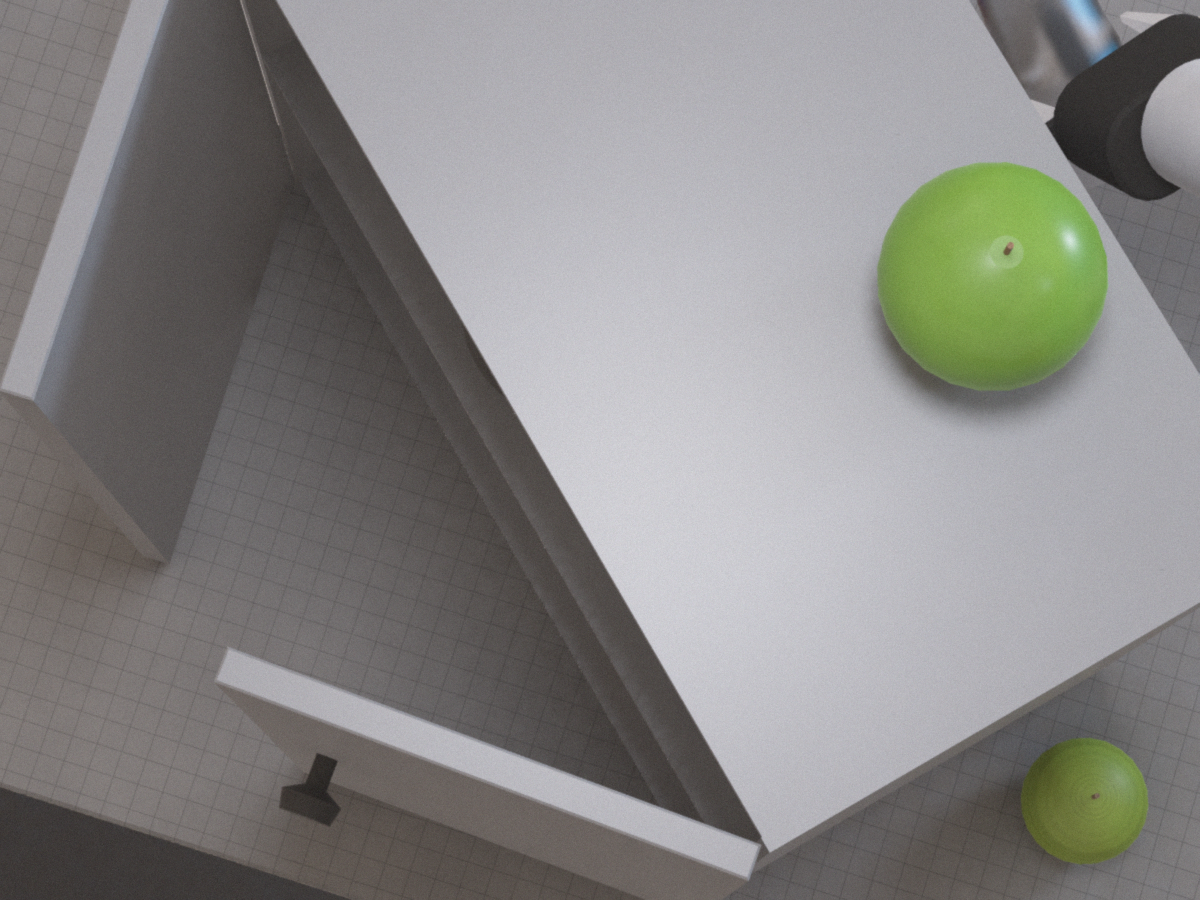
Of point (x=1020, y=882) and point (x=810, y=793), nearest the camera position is point (x=810, y=793).
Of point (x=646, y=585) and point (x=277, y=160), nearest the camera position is point (x=646, y=585).
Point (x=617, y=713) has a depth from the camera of 1.7 m.
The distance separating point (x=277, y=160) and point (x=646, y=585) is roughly 0.5 m.
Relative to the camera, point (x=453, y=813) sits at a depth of 1.5 m.
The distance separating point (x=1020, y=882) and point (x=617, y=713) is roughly 0.2 m.
